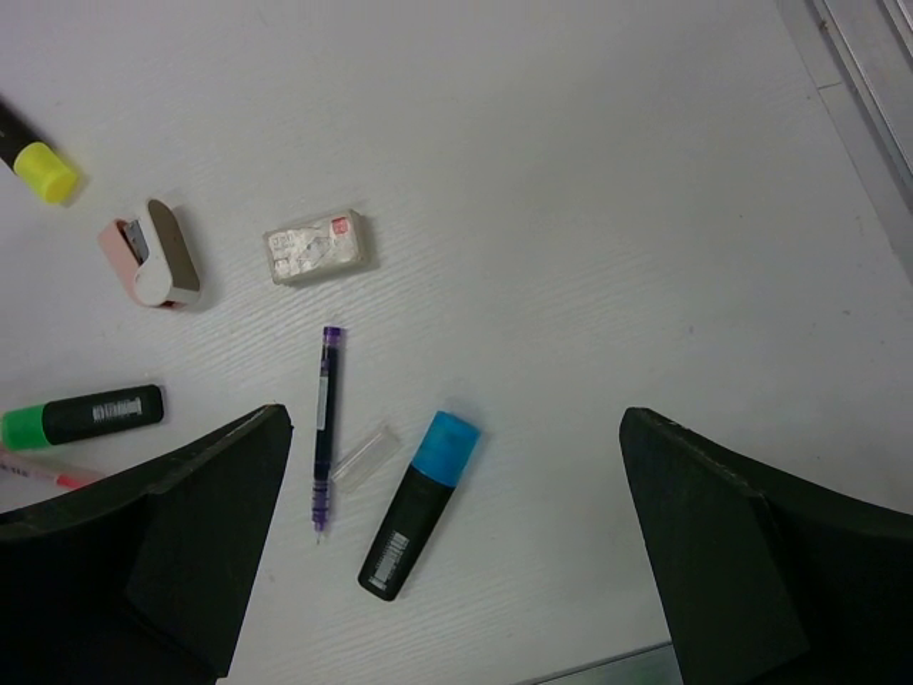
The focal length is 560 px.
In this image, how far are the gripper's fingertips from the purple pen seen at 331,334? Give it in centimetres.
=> 18.2
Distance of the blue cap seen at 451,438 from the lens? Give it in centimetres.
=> 29.1
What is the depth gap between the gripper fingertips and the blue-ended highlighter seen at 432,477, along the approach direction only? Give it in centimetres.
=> 5.5
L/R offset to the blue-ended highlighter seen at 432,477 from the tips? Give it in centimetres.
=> left 1.0
